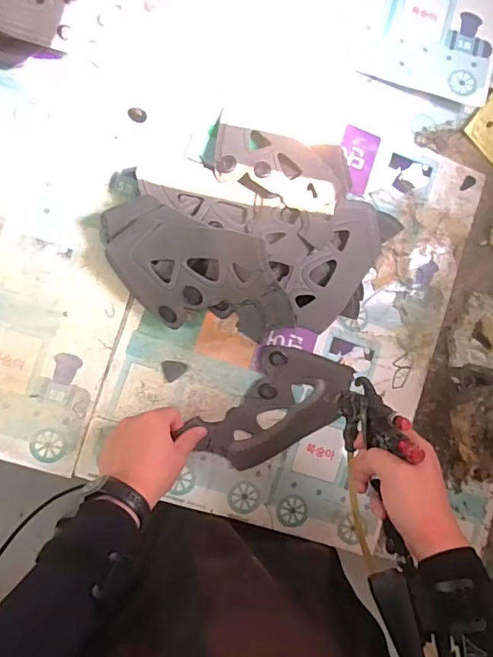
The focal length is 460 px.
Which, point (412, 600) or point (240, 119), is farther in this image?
point (240, 119)

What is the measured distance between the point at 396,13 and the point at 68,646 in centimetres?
81.0

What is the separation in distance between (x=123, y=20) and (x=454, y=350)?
23.38 inches

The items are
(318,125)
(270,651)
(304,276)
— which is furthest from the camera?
(318,125)

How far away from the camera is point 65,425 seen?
0.540m

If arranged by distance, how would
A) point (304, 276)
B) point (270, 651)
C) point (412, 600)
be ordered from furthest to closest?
point (304, 276), point (412, 600), point (270, 651)

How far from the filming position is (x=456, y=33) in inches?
25.16

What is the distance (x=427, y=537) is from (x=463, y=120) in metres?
0.551

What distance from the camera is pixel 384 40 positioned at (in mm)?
623

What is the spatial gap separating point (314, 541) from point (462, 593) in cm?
24.7

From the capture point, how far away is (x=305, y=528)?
585 millimetres

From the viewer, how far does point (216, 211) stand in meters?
0.548

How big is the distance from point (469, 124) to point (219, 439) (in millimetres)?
546

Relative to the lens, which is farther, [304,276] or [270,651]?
[304,276]

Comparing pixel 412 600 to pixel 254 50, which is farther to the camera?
pixel 254 50

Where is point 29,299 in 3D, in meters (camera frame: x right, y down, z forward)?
(-0.254, -0.033, 0.540)

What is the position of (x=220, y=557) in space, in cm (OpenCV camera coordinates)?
(-2.6, 22.9, 46.2)

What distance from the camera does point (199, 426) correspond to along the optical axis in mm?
554

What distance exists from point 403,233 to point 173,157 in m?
0.318

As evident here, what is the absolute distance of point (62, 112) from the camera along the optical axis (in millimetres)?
556

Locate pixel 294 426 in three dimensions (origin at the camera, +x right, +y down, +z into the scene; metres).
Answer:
(0.061, 0.123, 0.583)

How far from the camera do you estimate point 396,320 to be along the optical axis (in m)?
0.613

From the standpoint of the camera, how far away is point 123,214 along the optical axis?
51.6 centimetres
